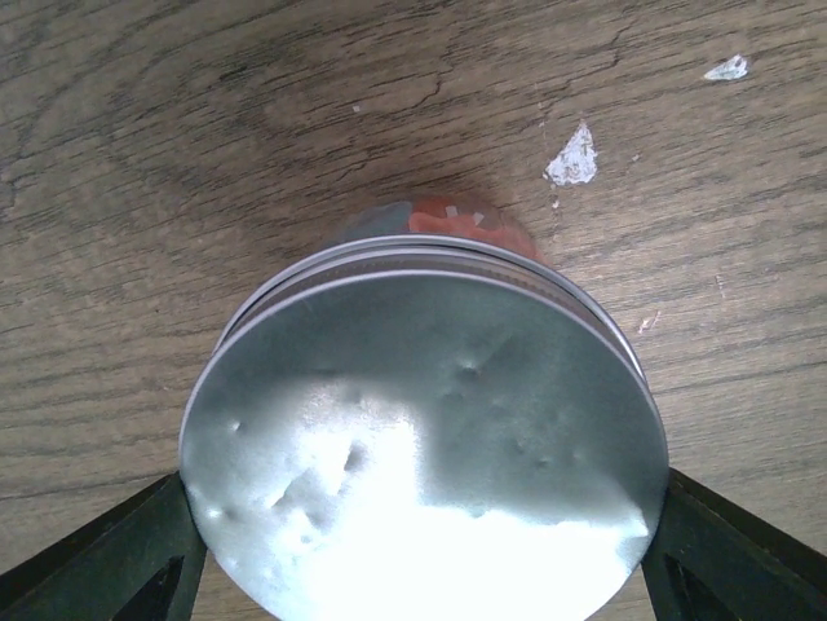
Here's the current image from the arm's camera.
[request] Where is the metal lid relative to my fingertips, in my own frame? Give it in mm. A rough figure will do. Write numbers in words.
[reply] One millimetre right, twenty-four millimetres up and ten millimetres back.
